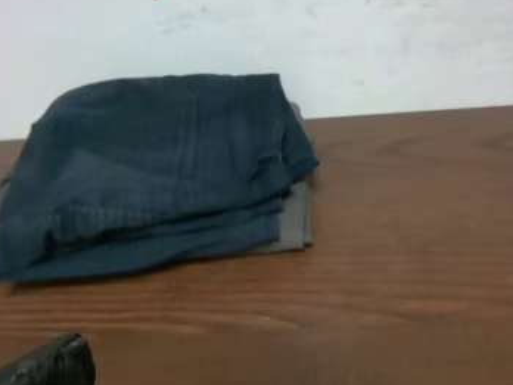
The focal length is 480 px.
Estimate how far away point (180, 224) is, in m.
0.388
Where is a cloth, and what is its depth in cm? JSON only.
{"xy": [164, 158], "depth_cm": 43.2}
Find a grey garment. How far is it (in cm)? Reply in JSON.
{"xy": [295, 238], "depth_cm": 38.5}
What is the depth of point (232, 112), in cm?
49.4
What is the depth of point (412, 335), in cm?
30.9
